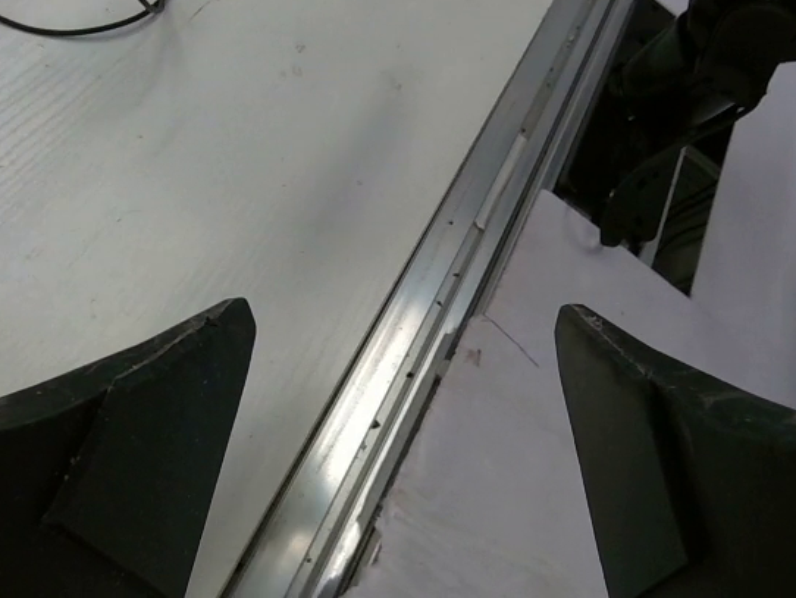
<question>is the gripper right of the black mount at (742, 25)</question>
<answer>No</answer>
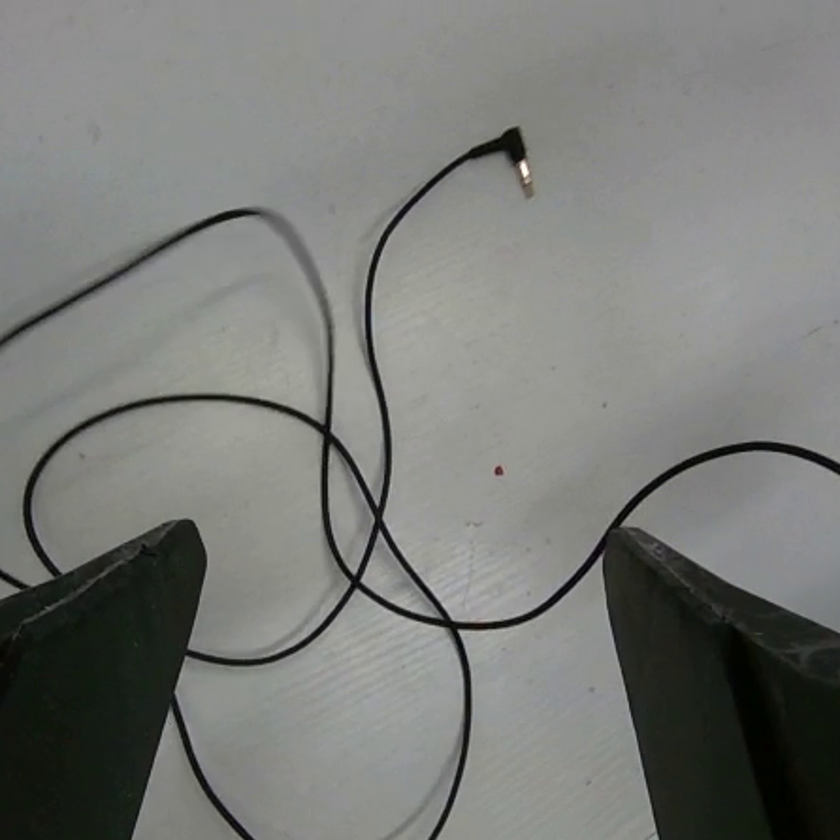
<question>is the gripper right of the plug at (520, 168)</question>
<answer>No</answer>
